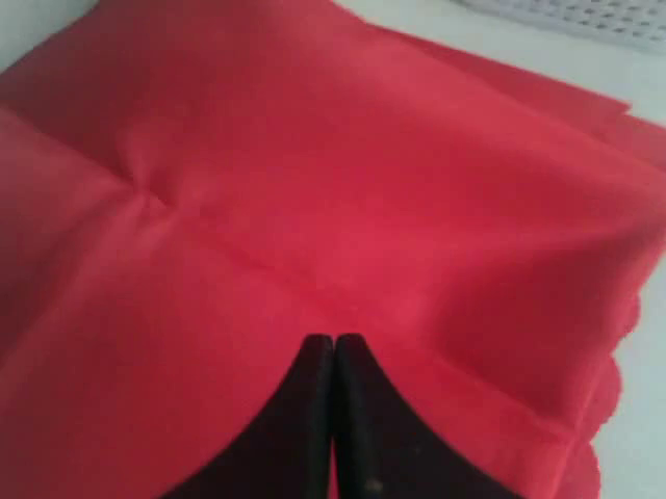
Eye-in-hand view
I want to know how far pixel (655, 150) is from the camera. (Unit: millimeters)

Approximately 239mm.

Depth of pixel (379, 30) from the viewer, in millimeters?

Approximately 279mm.

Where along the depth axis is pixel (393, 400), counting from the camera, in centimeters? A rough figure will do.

Approximately 9cm.

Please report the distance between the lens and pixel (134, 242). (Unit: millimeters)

Approximately 231mm.

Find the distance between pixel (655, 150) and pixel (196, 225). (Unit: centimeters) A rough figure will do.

Approximately 21cm.

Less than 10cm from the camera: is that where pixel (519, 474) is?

No.

